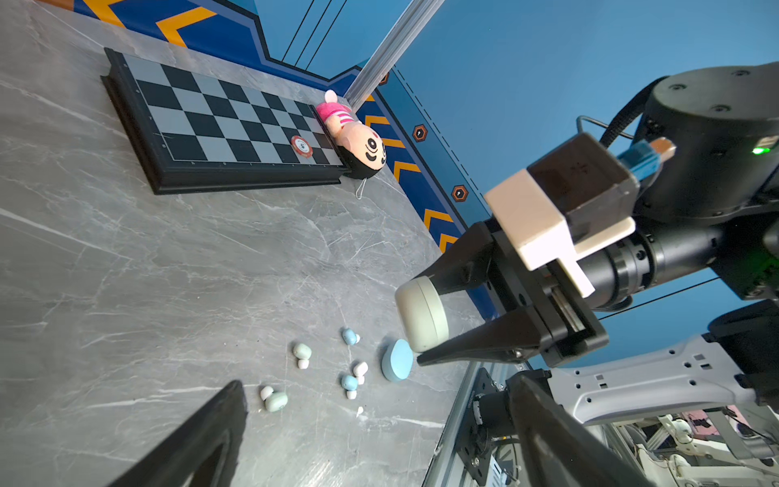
Operator: In the camera's view, which direction should the gripper travel to get farther from the red chip at pixel x=298, y=143, right or left?
A. right
B. left
Robot: A
Operator: Which image direction, left or right, takes a centred tool away from the chessboard at pixel x=217, y=136?
A. right
B. left
Robot: A
Operator: Suppose you trimmed away the right half of the picture. Would most of the chessboard at pixel x=217, y=136 remain?
A. no
B. yes
Robot: B
